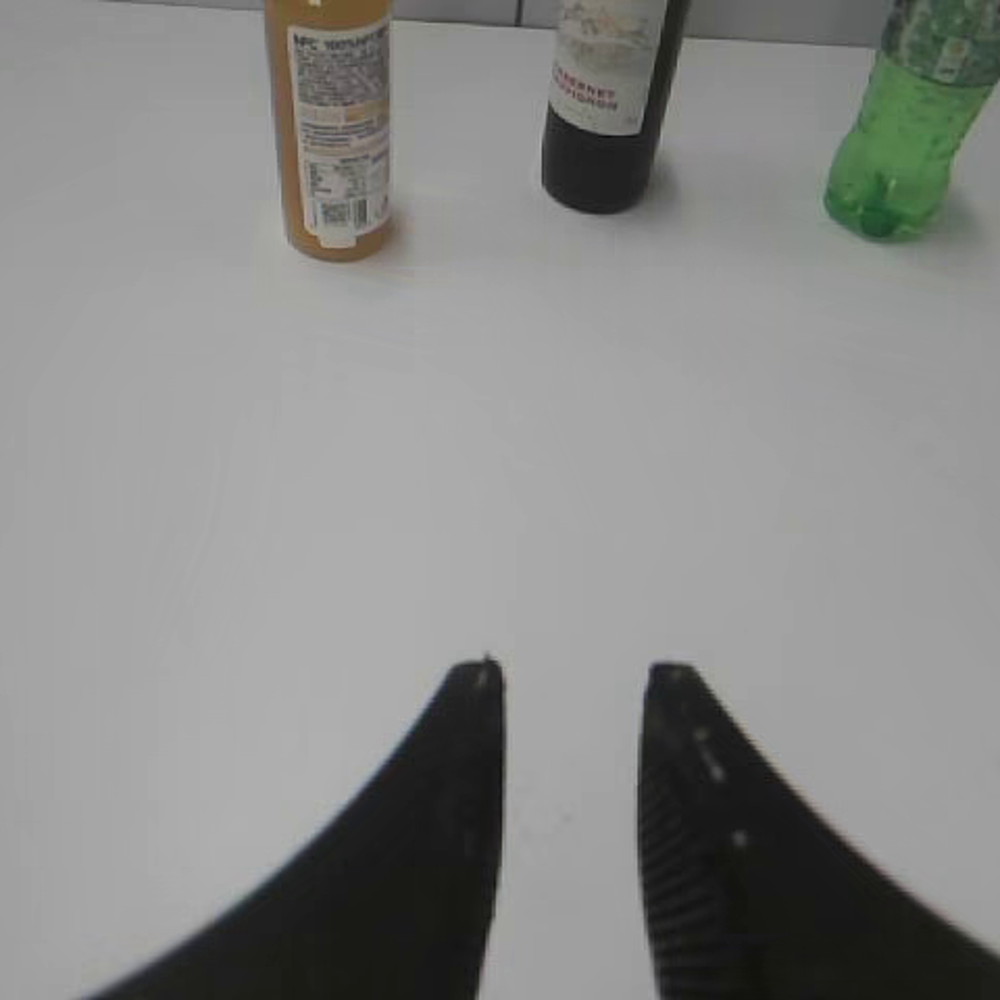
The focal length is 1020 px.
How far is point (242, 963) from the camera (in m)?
0.064
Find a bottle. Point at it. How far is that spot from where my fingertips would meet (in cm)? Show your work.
Where the fingertips would meet: at (567, 735), depth ≈ 12.0 cm
Bottle: at (944, 53), depth ≈ 47.2 cm
Ahead = object depth - fingertip depth = 47.2 - 12.0 = 35.2 cm
Right of the fingertips ≈ 17.9 cm
Down from the fingertips ≈ -22.0 cm
Distance = √(ahead² + right² + down²) = √(35.2² + 17.9² + (-22.0)²) = 45.2 cm
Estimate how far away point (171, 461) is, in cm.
39.3
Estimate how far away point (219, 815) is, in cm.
31.2
